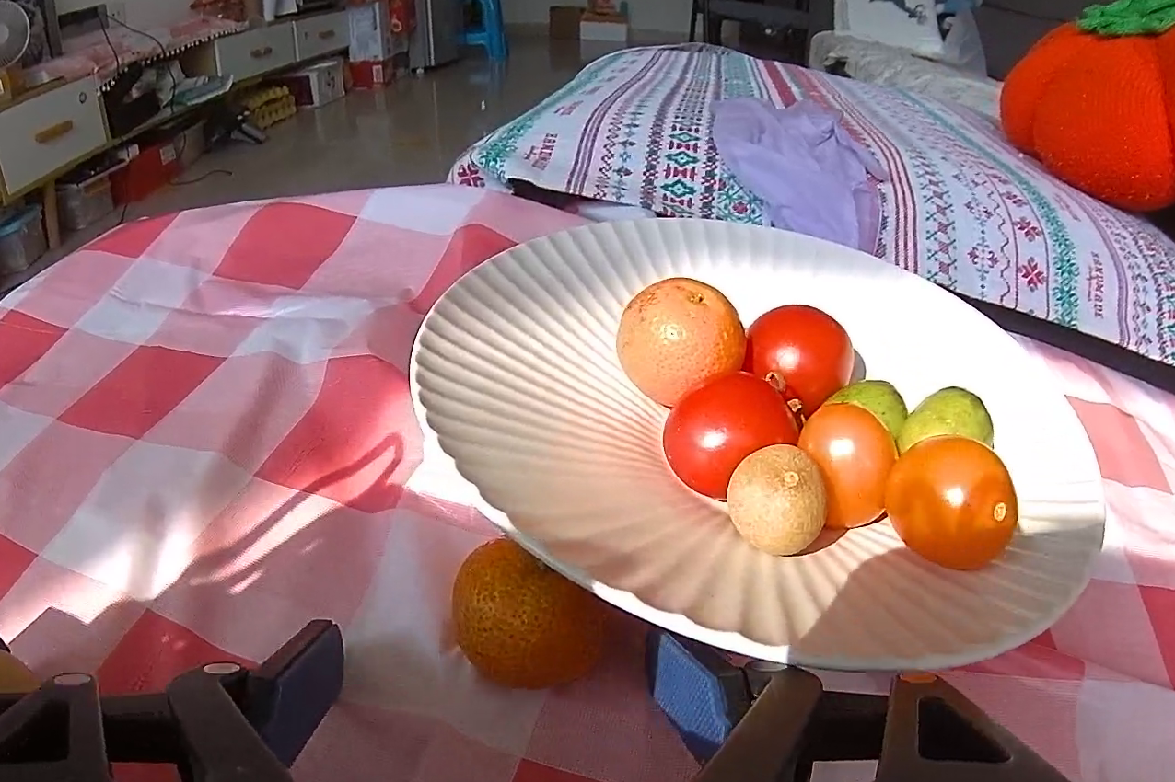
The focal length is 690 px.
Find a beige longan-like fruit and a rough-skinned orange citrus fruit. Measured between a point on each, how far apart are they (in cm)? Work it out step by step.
Beige longan-like fruit: pixel (776, 500), depth ≈ 15.0 cm
Rough-skinned orange citrus fruit: pixel (526, 624), depth ≈ 14.1 cm
Gap across the image ≈ 6.4 cm
Depth gap = 15.0 − 14.1 = 0.9 cm
Distance = √(gap across the image² + depth gap²) = √(6.4² + 0.9²) = 6.5 cm
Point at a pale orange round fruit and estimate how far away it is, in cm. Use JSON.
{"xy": [680, 341], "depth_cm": 19.3}
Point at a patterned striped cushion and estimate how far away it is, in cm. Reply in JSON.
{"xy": [959, 219], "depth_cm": 26.9}
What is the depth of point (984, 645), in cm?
10.7
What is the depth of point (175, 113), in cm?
158.9
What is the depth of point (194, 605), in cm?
17.0
